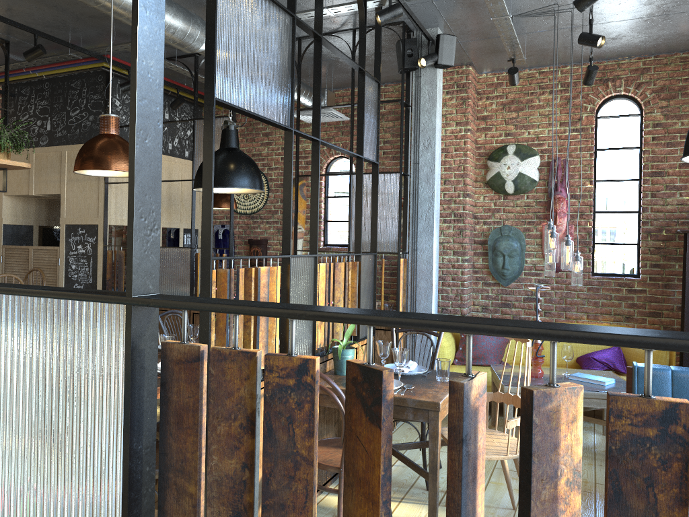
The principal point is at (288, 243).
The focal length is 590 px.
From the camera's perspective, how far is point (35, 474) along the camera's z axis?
81 cm

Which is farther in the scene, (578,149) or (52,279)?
(52,279)

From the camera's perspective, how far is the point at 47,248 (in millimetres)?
6710

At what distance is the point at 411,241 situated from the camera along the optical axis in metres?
5.07

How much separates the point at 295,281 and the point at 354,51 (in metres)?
2.67

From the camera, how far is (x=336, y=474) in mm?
3749

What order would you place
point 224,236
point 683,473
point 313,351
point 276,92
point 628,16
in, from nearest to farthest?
1. point 683,473
2. point 276,92
3. point 313,351
4. point 628,16
5. point 224,236

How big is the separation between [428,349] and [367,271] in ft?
3.94

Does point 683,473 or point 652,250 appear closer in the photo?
point 683,473

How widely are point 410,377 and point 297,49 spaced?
3459mm

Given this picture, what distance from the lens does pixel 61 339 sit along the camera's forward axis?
31.1 inches

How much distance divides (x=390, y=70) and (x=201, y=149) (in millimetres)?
2171

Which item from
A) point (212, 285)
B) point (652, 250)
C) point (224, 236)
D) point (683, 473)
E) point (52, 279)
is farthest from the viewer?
point (224, 236)

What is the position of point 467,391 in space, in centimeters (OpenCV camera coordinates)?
(16, 14, 54)

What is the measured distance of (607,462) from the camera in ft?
1.64

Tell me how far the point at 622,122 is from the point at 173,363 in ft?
20.5

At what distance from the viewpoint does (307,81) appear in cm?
673

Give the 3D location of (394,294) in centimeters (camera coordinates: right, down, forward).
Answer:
(120, 58, 669)

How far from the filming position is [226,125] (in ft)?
14.0

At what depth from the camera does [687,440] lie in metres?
0.48

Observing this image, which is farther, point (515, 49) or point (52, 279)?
point (52, 279)

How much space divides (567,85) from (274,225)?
11.7 feet

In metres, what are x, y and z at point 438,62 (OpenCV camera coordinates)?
(1.22, -1.47, 4.81)
